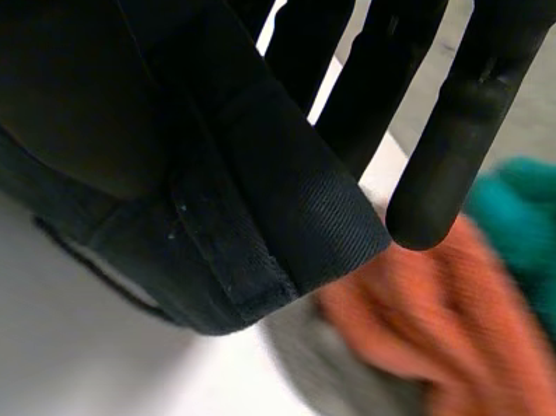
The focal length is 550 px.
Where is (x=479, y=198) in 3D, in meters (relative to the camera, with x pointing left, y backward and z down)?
(-0.086, -0.242, -0.004)

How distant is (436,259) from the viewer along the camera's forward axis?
243mm

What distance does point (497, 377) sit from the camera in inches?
9.19

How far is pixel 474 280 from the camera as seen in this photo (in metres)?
0.236

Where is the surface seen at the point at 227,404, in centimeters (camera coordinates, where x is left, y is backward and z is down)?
(2.3, -24.2, 8.7)

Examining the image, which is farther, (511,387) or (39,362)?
(511,387)

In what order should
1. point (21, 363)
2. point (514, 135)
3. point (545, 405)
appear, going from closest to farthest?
1. point (21, 363)
2. point (545, 405)
3. point (514, 135)

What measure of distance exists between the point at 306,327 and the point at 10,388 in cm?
15.0

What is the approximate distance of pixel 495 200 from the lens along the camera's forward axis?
0.788 feet

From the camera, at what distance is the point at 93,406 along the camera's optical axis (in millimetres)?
191

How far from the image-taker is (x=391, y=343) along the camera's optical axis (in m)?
0.252

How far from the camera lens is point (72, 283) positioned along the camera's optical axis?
8.29 inches

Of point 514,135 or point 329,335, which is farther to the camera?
point 514,135

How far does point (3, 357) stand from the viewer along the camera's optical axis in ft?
0.575

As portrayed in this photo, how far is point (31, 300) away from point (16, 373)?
0.092ft

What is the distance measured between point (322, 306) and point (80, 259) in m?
0.124

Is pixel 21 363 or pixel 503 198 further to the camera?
pixel 503 198

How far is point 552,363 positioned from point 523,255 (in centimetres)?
4.8

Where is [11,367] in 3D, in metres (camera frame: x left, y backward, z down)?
(0.088, -0.176, 0.053)

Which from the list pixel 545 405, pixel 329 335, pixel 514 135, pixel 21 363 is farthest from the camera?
pixel 514 135

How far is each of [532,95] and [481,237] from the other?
452 mm

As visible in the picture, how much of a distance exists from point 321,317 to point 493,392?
0.290 ft

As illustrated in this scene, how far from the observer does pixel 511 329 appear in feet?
0.759
